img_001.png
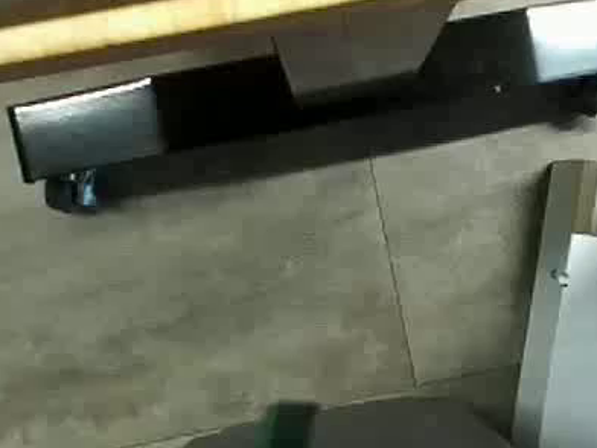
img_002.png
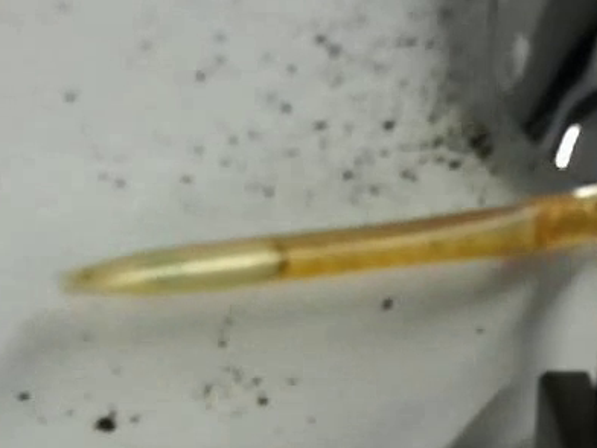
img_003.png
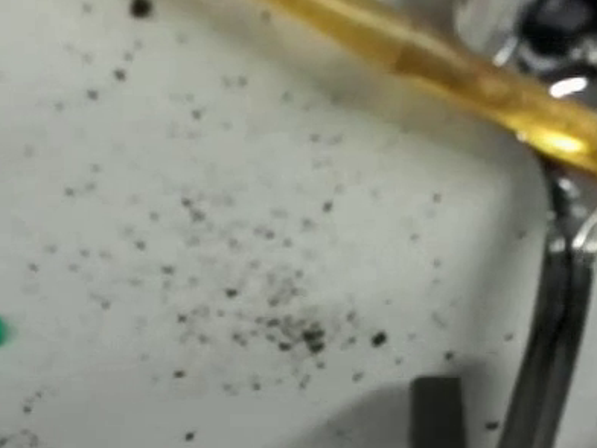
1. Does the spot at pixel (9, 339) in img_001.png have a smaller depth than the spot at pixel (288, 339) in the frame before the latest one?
No.
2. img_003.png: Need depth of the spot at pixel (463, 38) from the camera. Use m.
0.14
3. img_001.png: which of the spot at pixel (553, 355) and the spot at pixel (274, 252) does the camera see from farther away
spot at pixel (274, 252)
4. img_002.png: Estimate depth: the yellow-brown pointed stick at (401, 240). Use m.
0.15
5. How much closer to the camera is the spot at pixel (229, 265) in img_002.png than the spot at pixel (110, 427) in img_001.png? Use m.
1.11
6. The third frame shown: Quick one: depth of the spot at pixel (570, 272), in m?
0.16
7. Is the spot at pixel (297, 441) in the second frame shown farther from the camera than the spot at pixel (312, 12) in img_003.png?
Yes.
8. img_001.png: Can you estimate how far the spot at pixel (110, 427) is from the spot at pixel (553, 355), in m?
0.50
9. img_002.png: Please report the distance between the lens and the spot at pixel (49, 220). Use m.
0.14
